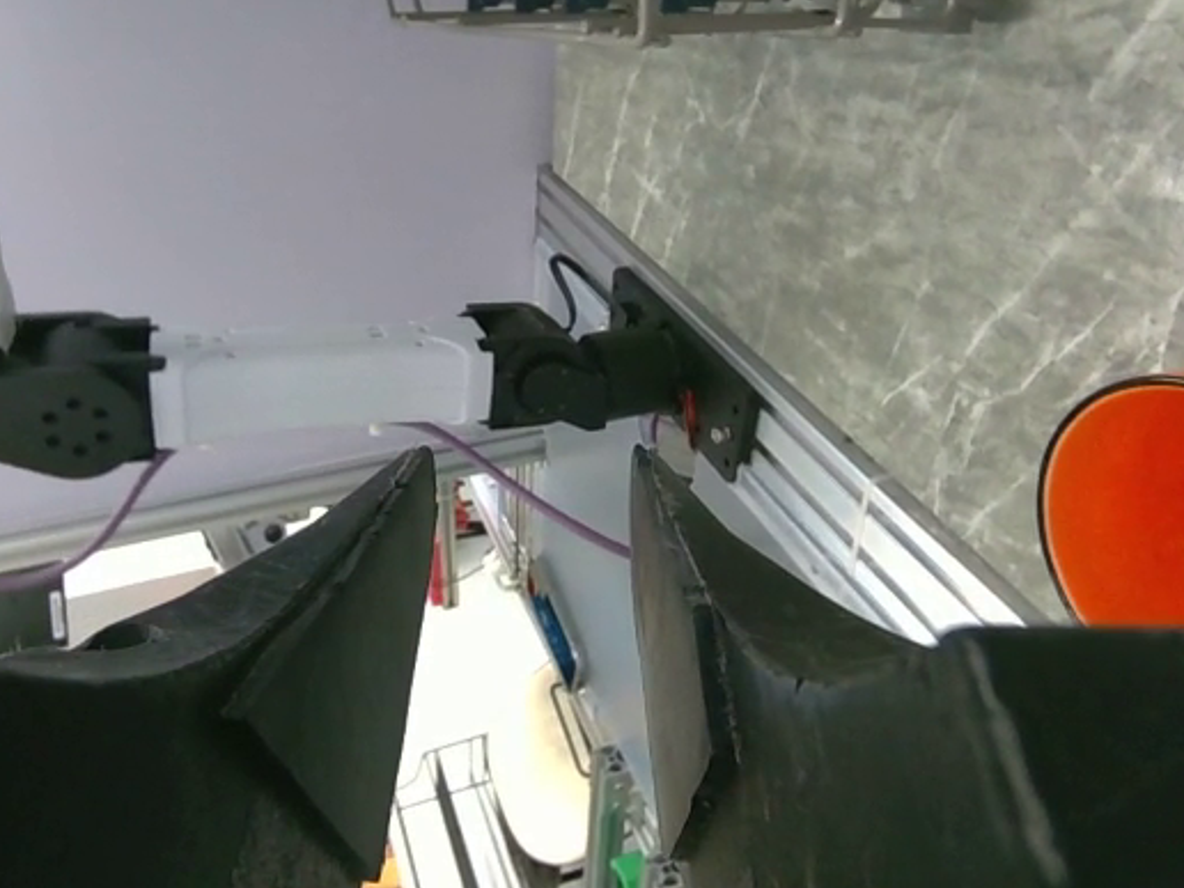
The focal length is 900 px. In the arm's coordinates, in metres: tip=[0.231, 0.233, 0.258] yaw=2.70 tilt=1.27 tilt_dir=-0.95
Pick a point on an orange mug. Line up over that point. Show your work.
Orange mug: at (1157, 483)
Going straight down, the gripper lands: right of the picture
Offset right in the picture ~ -0.025 m
Offset up in the picture ~ -0.056 m
Picture right, in the arm's axes = (cos(yaw), sin(yaw)) = (cos(2.70), sin(2.70)) = (-0.904, 0.427)
Picture up, in the arm's axes = (-sin(yaw), cos(yaw)) = (-0.427, -0.904)
Move = offset right * picture right + offset up * picture up = -0.025 * (-0.904, 0.427) + (-0.056) * (-0.427, -0.904) = (0.047, 0.040) m
Goal = tip + move = (0.231, 0.233) + (0.047, 0.040) = (0.278, 0.273) m
Length of the move = sqrt(0.047**2 + 0.040**2) = 0.062 m
Lined up already (within 0.02 m)? 0.062 >= 0.02, so no
